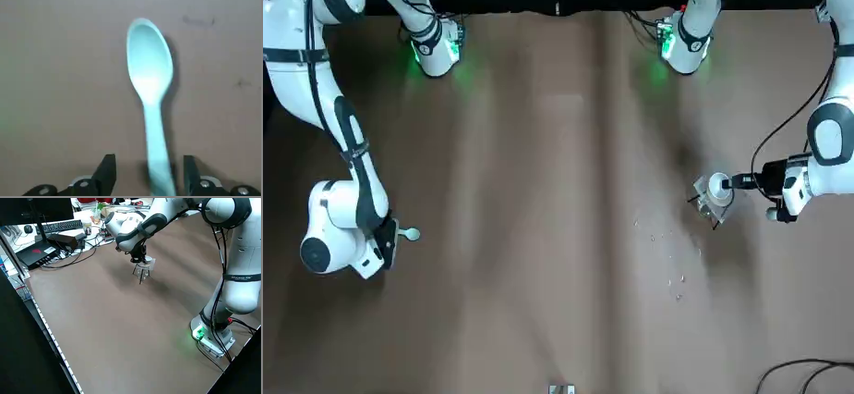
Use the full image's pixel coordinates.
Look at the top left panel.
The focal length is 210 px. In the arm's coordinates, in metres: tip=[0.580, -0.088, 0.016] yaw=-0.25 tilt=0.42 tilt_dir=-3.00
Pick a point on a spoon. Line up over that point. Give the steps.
Spoon: pixel (150, 71)
Where the gripper would land: (150, 163)
Offset right in the image ≈ 0.001 m
Offset up in the image ≈ 0.070 m
Image right, in the arm's axes = (cos(yaw), sin(yaw)) = (cos(-0.25), sin(-0.25)) = (0.969, -0.247)
Image up, in the arm's axes = (-sin(yaw), cos(yaw)) = (0.247, 0.969)
Move = offset right × image right + offset up × image up = 0.001 × (0.969, -0.247) + 0.070 × (0.247, 0.969) = (0.018, 0.068) m
New position = tip + move = (0.580, -0.088) + (0.018, 0.068) = (0.598, -0.020) m
Distance to move = √(0.018² + 0.068²) = 0.070 m
Lined up before moving (within 0.02 m)? 0.070 ≥ 0.02, so no
